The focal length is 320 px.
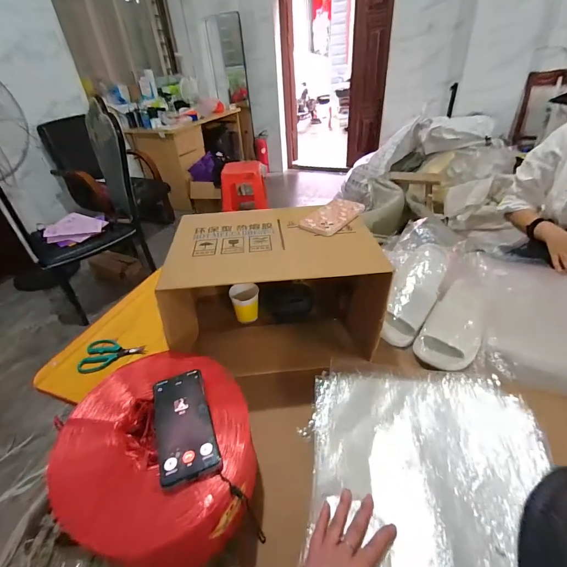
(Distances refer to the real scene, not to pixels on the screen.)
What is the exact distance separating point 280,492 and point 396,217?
3.433 ft

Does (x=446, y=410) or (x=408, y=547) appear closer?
(x=408, y=547)

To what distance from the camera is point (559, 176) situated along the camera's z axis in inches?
38.98

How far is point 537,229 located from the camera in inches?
40.52

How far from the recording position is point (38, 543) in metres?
0.434

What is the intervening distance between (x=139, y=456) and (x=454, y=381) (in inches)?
21.11

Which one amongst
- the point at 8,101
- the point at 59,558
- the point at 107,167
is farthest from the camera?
the point at 8,101

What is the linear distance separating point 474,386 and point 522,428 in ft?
0.288

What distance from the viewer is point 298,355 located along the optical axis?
0.799 m

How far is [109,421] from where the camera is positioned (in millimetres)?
469

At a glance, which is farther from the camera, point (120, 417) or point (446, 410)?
point (446, 410)

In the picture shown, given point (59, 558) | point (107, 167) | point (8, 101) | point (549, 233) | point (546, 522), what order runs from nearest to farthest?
point (546, 522), point (59, 558), point (549, 233), point (107, 167), point (8, 101)

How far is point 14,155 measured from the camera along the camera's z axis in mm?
2105

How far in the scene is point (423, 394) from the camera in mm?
579

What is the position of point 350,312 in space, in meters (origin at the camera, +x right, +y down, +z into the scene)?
(0.152, 0.065, 0.715)

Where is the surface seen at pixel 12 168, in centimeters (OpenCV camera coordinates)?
(-183.9, -78.2, 215.5)

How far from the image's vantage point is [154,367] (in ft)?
1.793

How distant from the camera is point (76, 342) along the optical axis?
804mm

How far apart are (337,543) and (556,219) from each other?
3.803ft

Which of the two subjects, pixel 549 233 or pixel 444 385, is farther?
pixel 549 233

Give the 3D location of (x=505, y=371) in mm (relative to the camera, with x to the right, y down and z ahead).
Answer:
(460, 182, 658)

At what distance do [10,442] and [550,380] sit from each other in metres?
2.026

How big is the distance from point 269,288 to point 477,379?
481 mm
